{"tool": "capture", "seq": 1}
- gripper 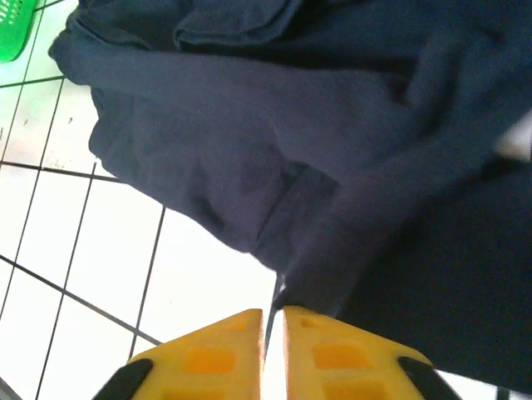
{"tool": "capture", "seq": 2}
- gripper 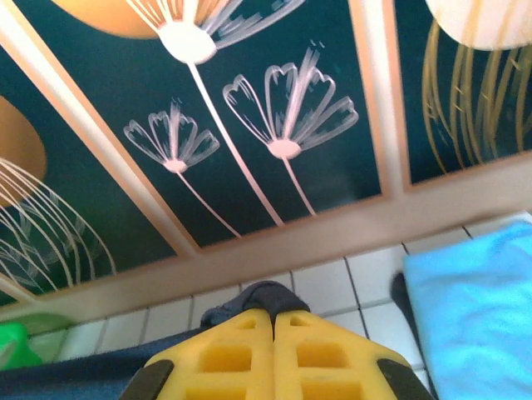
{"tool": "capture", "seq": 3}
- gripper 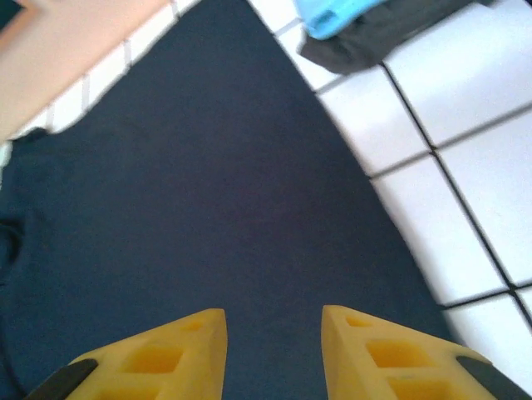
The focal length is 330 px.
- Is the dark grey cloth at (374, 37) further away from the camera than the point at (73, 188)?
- no
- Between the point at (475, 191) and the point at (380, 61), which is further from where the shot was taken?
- the point at (380, 61)
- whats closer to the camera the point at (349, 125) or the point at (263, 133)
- the point at (349, 125)
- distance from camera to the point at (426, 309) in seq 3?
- 201 millimeters
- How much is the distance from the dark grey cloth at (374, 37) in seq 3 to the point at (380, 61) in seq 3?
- 19 millimeters
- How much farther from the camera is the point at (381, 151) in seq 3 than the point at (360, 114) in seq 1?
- 111 millimeters
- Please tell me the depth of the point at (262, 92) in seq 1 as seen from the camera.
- 161 millimeters
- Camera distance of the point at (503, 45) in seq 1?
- 128 millimeters
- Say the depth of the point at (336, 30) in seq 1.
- 167 millimeters
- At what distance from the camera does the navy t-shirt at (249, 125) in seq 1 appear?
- 179 millimeters
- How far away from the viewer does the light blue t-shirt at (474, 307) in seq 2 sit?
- 391 millimeters
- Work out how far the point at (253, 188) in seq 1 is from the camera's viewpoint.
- 184 millimeters
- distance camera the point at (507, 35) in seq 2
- 360 millimeters
